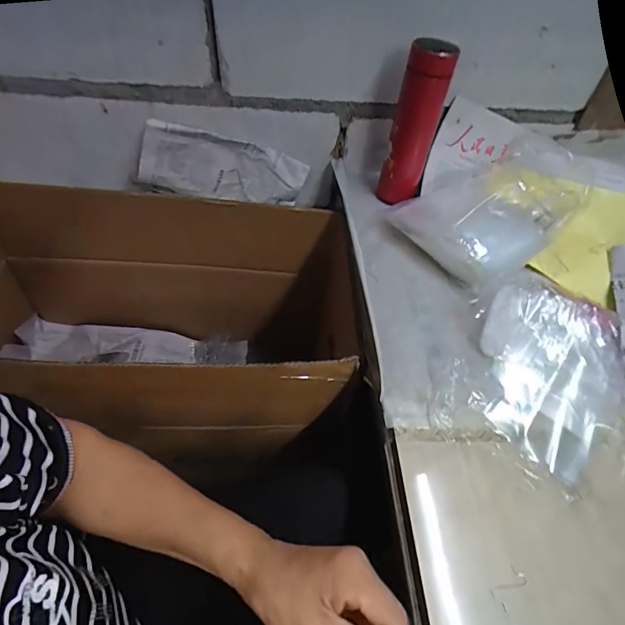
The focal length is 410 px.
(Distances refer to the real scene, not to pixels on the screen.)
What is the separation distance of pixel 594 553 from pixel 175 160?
0.728 m

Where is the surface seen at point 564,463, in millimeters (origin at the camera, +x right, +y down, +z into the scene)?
(258, 154, 420)

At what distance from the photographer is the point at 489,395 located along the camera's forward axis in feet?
1.514

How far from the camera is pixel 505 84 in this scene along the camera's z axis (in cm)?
70.3

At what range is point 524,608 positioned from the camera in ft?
1.095

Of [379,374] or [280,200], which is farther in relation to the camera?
[280,200]

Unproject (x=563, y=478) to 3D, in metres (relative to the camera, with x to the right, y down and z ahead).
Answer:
(0.250, 0.165, 0.409)

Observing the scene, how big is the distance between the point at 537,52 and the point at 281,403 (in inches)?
27.48

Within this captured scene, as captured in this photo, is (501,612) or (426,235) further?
(426,235)

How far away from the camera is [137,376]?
0.473 metres

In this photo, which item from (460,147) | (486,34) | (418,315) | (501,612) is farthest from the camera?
(460,147)

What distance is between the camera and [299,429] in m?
0.617

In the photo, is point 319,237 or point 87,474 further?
point 319,237

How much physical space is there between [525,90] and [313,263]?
1.568 ft

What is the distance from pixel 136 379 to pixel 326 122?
0.523 m

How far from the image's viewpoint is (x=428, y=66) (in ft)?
1.877

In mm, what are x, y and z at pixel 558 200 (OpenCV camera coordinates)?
(384, -175, 640)

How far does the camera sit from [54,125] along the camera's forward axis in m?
0.612

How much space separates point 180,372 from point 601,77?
32.67 inches

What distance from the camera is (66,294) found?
798 mm

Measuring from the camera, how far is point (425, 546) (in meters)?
0.363

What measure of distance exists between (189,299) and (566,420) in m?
0.678

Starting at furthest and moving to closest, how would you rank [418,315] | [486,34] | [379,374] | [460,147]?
[460,147], [486,34], [418,315], [379,374]
